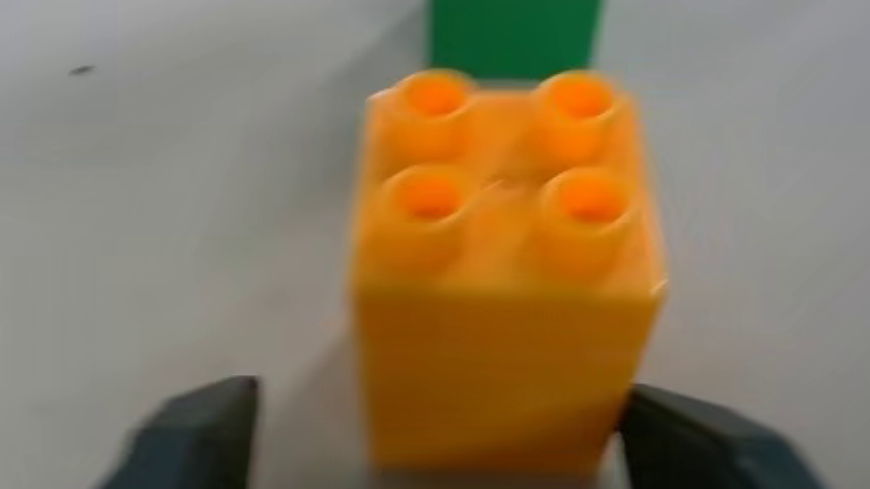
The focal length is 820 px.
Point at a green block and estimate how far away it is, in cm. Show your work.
Location: (493, 34)
Edges: (431, 31), (592, 34)
Span in the image = √((592 - 431)² + (34 - 31)²) = 161 px
Actual span ≈ 2.9 cm
Distance = focal length × actual span / span in the image = 820 × 2.9 / 161 = 14.8 cm
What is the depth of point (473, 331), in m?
0.08
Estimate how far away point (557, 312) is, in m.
0.08
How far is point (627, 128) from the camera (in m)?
0.09
